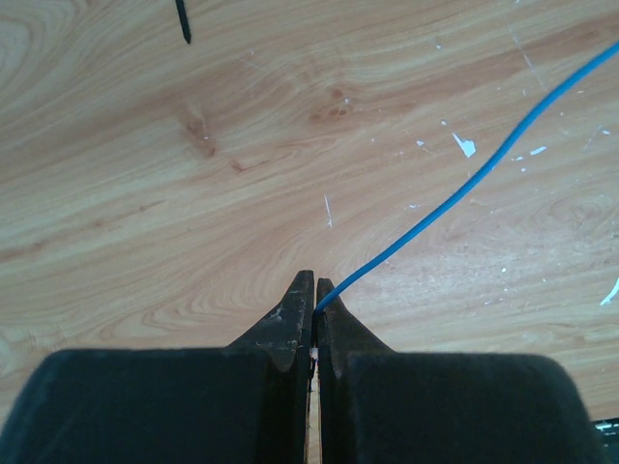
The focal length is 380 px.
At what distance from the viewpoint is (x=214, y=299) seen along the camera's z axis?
0.28m

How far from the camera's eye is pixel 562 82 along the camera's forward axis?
0.21m

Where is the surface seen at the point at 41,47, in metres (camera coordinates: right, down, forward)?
(-0.173, -0.118, 0.236)

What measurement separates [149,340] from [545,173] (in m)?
0.31

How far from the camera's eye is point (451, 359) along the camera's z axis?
1.35 inches

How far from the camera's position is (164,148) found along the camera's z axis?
0.25 m

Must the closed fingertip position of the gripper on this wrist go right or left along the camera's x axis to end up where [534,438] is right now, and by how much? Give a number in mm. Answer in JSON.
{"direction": "right", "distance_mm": 18}

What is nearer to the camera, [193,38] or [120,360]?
[120,360]

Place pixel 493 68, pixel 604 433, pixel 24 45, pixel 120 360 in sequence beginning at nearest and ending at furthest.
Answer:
pixel 120 360 < pixel 493 68 < pixel 24 45 < pixel 604 433

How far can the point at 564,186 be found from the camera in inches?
9.08

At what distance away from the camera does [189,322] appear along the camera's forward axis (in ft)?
0.95

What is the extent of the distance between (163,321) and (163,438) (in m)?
0.29

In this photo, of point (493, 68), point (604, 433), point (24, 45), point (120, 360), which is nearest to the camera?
point (120, 360)

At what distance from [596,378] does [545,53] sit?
22.7cm

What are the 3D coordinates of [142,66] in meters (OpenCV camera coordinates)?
(-0.108, -0.105, 0.233)

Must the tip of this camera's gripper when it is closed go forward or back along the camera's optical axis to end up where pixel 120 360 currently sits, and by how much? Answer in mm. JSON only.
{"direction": "back", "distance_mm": 115}

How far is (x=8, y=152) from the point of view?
0.26 m

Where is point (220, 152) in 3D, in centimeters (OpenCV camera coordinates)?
(-6.2, -5.4, 24.5)

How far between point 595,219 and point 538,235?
3.5 centimetres

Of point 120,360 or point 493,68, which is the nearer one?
point 120,360

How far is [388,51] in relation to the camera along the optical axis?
0.712 ft

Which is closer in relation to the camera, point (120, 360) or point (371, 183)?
point (120, 360)

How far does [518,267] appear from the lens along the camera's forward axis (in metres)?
0.25

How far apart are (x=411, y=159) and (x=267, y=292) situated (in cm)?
13.6

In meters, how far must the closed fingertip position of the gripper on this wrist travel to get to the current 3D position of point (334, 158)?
0.11

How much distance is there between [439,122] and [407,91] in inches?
1.05

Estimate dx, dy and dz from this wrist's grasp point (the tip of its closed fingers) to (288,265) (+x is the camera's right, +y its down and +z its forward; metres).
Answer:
(-0.018, 0.003, 0.117)
